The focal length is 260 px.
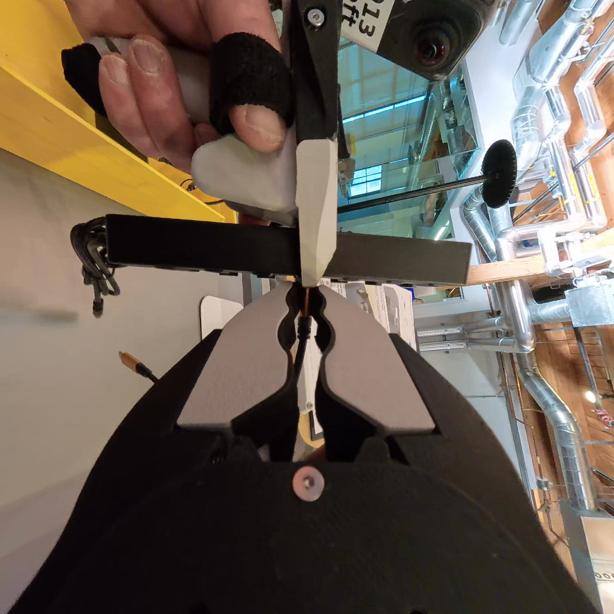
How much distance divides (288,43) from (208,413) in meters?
0.139

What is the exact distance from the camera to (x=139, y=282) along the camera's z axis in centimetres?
34.5

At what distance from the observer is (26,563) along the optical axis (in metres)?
0.205

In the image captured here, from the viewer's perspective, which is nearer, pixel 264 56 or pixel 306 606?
pixel 306 606

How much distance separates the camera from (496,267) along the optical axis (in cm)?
259.9

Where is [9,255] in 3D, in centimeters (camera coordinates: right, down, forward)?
(-25.4, -4.4, 22.0)

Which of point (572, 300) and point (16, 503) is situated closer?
point (16, 503)

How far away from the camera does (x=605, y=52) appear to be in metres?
2.020

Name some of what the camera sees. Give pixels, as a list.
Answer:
- gold-tipped usb cable (304,327)

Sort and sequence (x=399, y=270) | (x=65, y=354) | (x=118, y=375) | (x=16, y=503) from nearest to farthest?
(x=399, y=270) < (x=16, y=503) < (x=65, y=354) < (x=118, y=375)

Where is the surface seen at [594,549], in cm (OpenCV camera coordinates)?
(262.4, 221.2, 235.3)

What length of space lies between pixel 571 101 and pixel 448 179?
4.256 feet

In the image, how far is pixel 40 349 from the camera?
23.2 cm

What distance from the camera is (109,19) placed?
10.9 cm

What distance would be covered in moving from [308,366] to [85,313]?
1.004 ft

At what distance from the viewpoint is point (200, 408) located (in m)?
0.067

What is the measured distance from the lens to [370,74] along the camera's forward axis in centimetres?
496.0

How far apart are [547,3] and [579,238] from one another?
2734 mm
